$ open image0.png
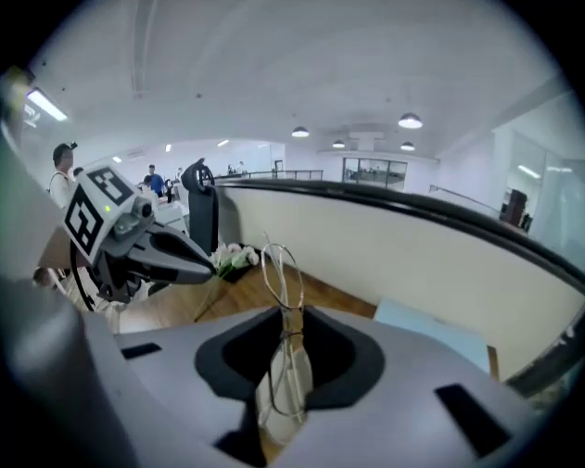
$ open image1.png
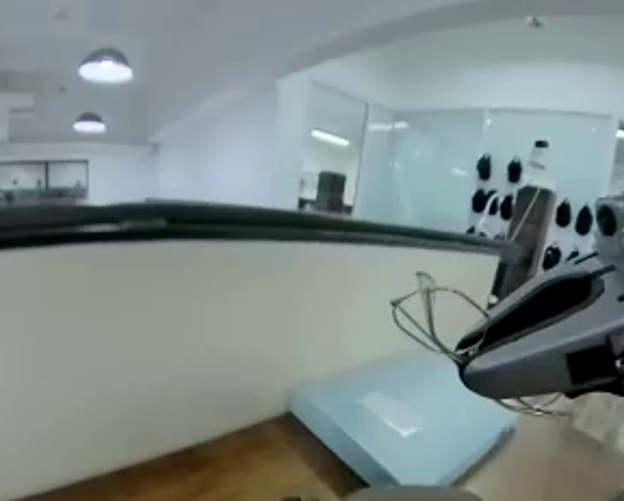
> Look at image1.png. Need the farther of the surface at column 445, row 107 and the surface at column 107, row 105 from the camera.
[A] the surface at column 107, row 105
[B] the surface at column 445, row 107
A
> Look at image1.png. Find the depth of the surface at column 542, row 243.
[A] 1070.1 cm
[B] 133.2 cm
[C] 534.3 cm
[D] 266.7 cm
B
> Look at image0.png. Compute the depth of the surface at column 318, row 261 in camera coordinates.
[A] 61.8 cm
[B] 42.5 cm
B
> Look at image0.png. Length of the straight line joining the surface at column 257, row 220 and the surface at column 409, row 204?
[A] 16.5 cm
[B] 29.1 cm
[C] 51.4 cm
C
